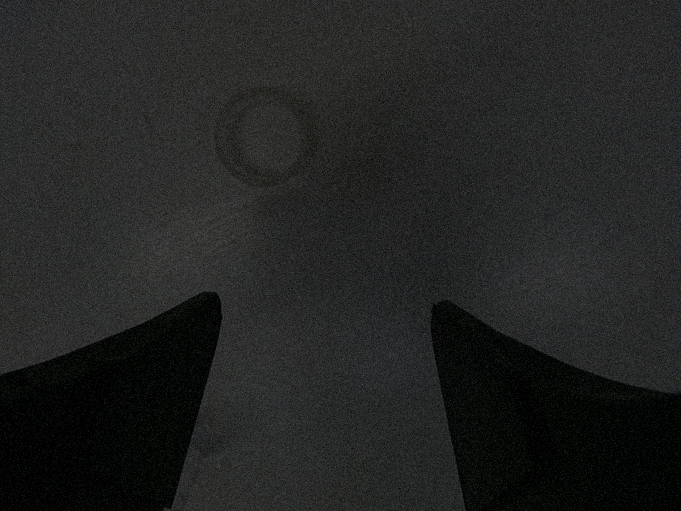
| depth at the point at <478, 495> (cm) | 9.9 |
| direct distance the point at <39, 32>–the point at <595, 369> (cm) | 38.3 |
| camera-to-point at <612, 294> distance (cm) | 26.2 |
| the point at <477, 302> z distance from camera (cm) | 25.9 |
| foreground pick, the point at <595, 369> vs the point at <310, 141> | point at <310, 141> |
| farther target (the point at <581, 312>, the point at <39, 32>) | point at <581, 312> |
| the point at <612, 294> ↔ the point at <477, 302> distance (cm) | 8.8 |
